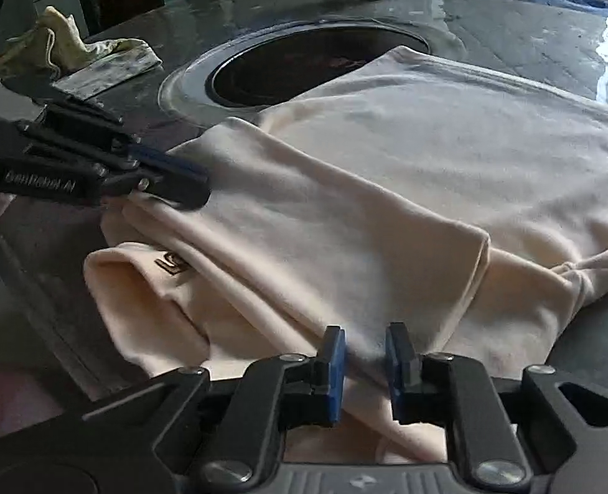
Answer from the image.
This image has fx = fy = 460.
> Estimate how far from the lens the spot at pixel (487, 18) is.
50.0 centimeters.
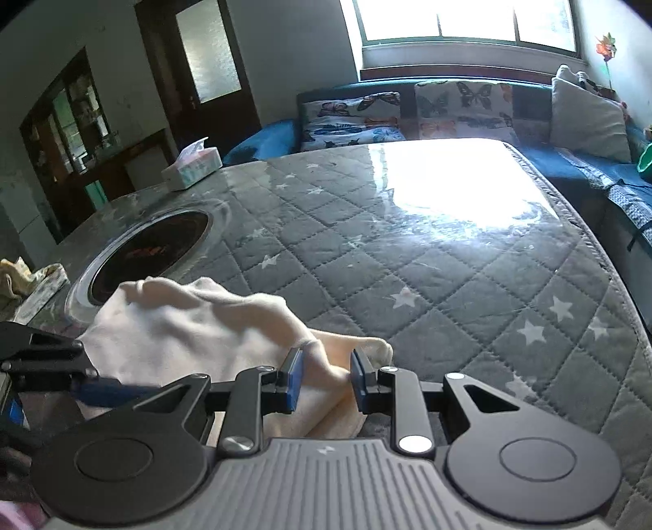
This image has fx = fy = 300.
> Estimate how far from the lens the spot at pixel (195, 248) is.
37.7 centimeters.
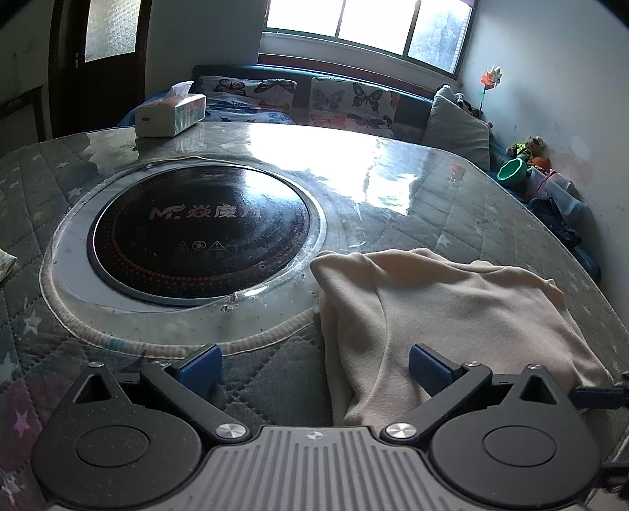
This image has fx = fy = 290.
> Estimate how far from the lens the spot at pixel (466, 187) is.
47.1 centimeters.
